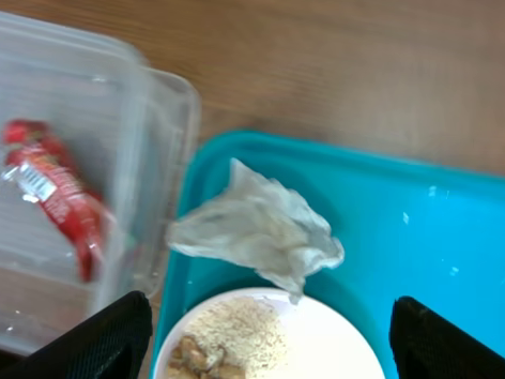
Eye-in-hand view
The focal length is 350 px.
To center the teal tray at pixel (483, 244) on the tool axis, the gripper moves 17 centimeters to the right and 9 centimeters down.
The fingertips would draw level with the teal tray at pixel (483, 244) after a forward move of 15 centimeters.
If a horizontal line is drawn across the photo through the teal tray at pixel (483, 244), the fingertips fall below it.
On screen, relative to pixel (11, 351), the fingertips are higher.
